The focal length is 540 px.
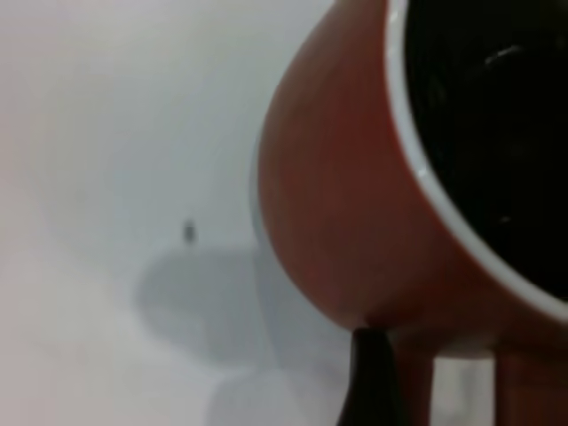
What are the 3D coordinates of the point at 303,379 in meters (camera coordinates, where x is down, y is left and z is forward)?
(0.051, -0.008, 0.171)

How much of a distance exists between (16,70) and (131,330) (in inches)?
3.34

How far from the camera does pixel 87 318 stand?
15.9 cm

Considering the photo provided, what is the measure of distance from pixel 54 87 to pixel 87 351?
7.9 centimetres

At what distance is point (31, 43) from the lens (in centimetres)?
16.4

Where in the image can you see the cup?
(355, 194)

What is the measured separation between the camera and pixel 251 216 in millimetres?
173

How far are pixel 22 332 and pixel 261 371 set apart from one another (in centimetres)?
7.0

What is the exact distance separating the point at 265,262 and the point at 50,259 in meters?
0.064

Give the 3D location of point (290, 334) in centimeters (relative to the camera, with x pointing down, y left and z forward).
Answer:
(3.7, -0.4, 17.1)

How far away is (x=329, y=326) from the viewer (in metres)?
0.175

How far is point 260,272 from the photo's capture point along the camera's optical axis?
0.172 m

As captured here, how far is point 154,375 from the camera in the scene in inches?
6.34

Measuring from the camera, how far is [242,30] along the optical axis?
0.180 metres

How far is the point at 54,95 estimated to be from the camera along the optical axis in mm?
164
